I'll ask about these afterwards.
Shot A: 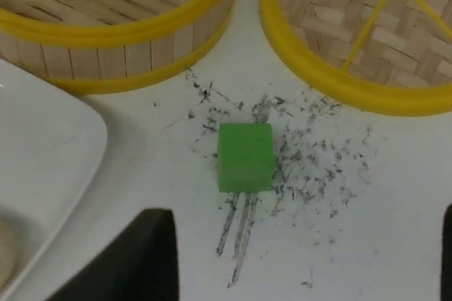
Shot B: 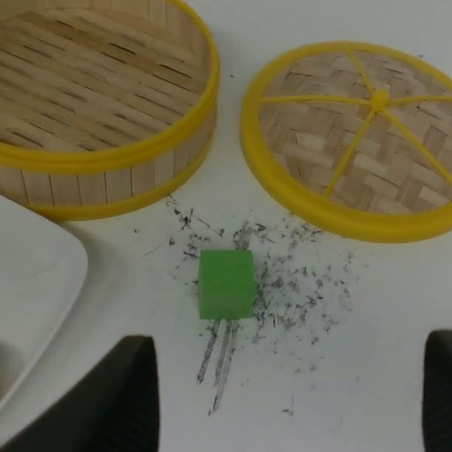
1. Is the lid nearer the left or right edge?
right
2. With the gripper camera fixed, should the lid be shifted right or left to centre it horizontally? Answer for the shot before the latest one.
left
